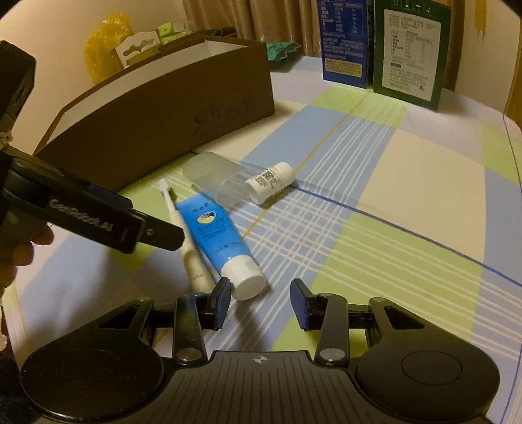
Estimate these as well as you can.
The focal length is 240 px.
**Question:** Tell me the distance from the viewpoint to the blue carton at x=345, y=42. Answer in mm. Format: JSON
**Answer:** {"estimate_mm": 320}

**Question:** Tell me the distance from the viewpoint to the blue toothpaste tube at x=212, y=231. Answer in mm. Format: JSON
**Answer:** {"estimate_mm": 208}

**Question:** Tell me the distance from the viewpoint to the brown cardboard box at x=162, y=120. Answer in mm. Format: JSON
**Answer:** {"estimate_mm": 266}

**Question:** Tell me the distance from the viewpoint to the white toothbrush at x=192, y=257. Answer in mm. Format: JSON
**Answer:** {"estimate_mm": 186}

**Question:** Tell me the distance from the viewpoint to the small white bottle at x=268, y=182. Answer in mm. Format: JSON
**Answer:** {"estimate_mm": 229}

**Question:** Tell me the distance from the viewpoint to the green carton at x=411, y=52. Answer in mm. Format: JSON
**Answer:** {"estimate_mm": 255}

